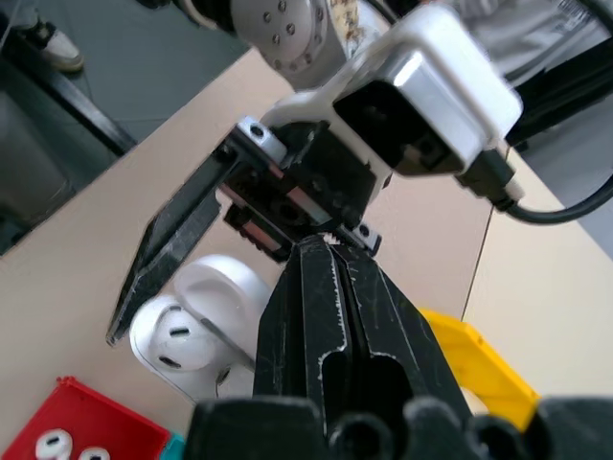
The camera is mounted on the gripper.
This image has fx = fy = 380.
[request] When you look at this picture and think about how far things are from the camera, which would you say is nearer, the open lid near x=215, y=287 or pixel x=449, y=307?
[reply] the open lid near x=215, y=287
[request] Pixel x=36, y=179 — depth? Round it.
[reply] 41 centimetres
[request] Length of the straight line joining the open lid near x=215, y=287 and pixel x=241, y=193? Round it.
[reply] 5 centimetres
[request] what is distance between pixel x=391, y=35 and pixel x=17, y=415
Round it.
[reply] 27 centimetres
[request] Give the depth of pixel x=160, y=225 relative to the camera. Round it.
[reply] 12 centimetres
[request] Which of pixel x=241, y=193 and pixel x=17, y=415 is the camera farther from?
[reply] pixel x=17, y=415
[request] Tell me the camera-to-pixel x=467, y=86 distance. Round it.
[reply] 10 centimetres
